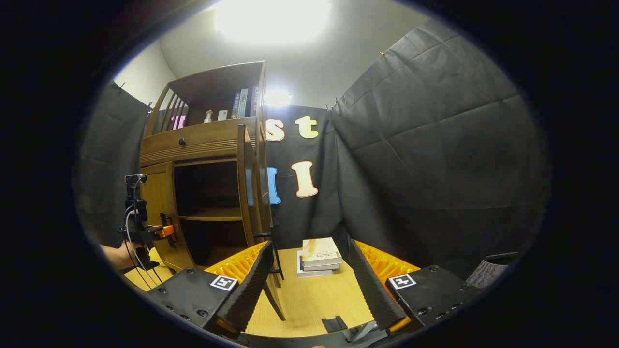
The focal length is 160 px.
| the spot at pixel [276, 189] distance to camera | 1187mm |
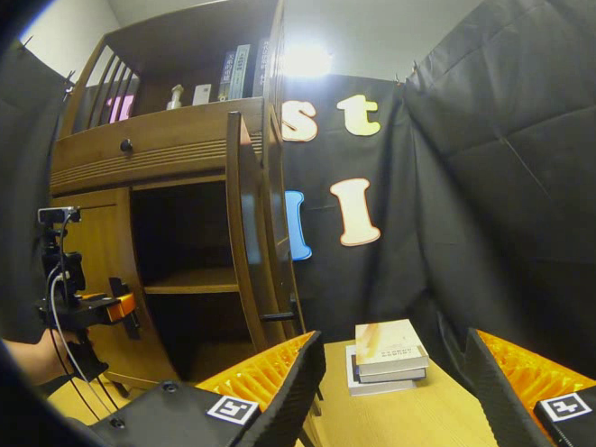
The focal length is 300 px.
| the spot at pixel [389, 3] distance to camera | 1225mm |
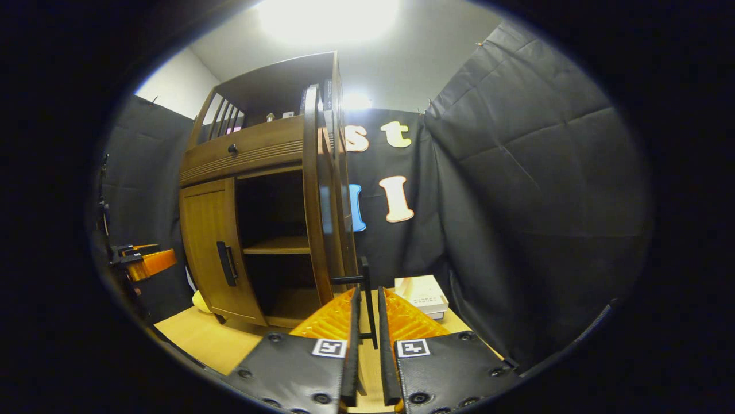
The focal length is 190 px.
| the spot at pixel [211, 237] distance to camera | 383mm |
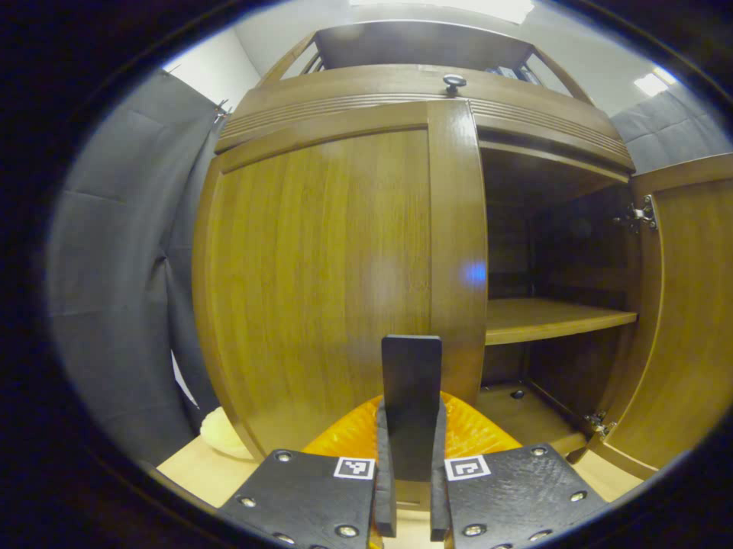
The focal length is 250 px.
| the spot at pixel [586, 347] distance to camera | 291mm |
